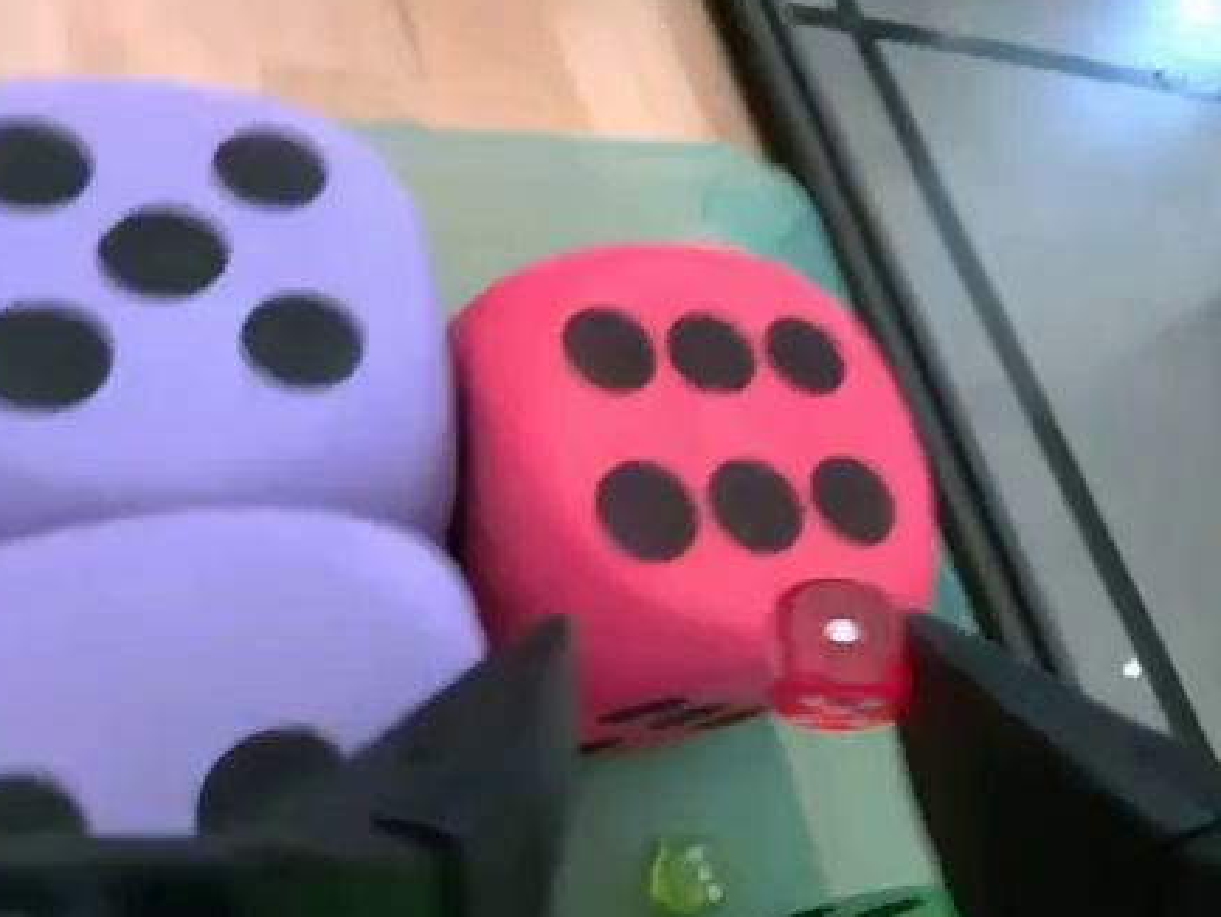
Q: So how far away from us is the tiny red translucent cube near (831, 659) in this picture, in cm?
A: Close to 9.5 cm.
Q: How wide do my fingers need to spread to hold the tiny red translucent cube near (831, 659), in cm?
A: About 1.3 cm, judging by the image.
